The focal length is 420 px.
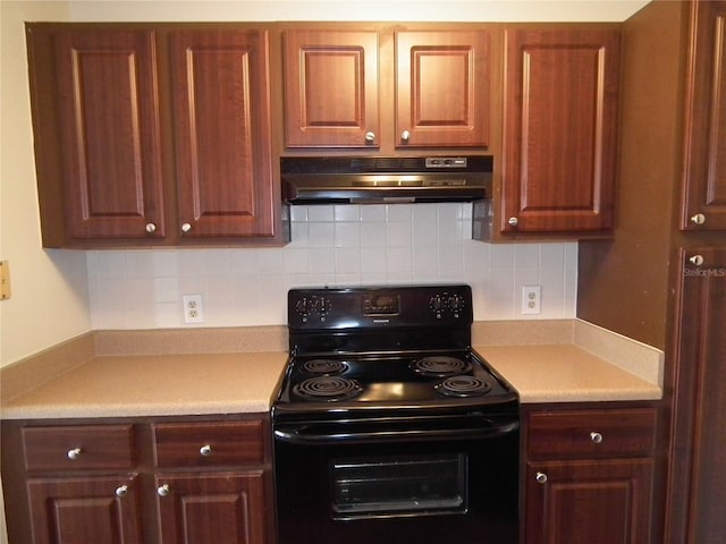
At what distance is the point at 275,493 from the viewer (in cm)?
131

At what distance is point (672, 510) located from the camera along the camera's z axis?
1365mm

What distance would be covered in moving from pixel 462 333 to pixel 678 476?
0.85 m

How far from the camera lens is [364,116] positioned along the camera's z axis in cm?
149

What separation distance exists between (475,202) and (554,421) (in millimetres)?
881

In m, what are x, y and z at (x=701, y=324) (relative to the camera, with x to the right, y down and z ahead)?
(1.06, 0.16, 1.31)

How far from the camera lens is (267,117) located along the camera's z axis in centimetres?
148

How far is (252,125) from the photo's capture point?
1.49m

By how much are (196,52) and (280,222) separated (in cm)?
65

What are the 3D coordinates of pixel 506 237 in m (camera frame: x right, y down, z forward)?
(0.53, -0.13, 1.56)

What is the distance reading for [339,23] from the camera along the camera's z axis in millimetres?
1466

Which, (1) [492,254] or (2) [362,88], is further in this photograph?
(1) [492,254]

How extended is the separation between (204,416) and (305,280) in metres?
0.72

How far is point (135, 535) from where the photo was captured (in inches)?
51.8

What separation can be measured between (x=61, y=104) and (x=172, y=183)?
45cm

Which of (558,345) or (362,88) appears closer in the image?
(362,88)

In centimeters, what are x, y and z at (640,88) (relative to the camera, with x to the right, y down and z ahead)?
(93, -62, 141)

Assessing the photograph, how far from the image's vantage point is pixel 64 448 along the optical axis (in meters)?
1.29

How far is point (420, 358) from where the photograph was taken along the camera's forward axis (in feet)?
5.75

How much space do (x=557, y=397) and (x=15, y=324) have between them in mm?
1777

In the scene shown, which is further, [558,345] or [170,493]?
[558,345]
